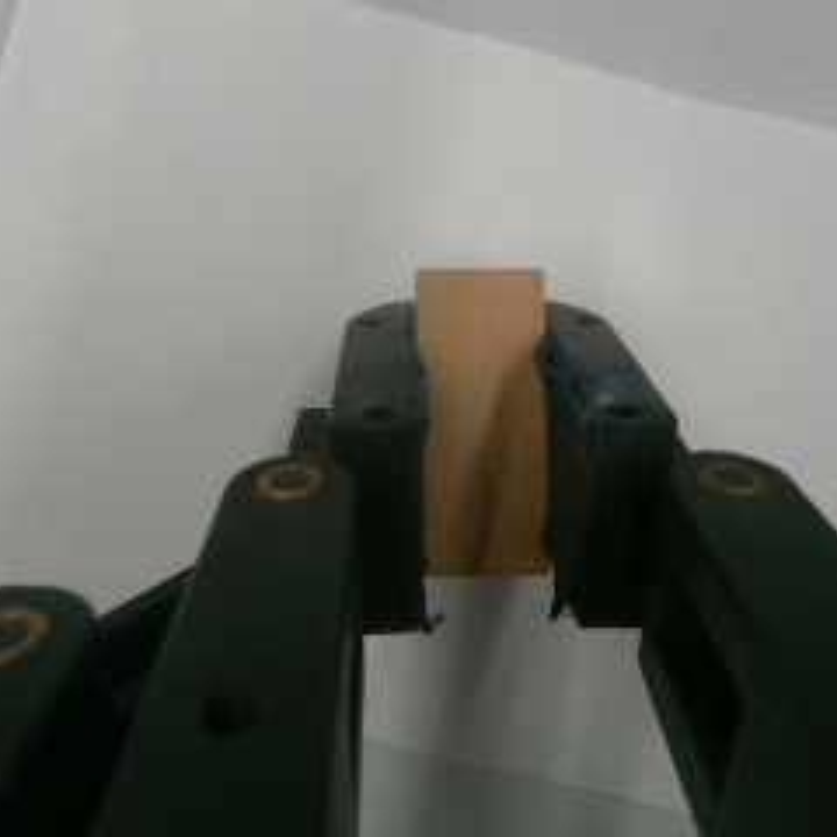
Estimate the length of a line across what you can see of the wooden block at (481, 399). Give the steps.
Real size ≈ 3.9 cm
Endpoints: (478, 269), (485, 572)
Size in the image = √((485 - 478)² + (572 - 269)²) = 303 px
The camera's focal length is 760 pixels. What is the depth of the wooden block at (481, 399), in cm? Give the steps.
Depth = focal length × real size / size in the image = 760 × 3.9 / 303 = 9.8 cm
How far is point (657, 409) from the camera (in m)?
0.080
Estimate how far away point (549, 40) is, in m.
0.113
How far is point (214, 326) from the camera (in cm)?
10.9
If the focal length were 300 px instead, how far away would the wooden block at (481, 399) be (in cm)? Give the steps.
Depth = focal length × real size / size in the image = 300 × 3.9 / 303 = 3.9 cm
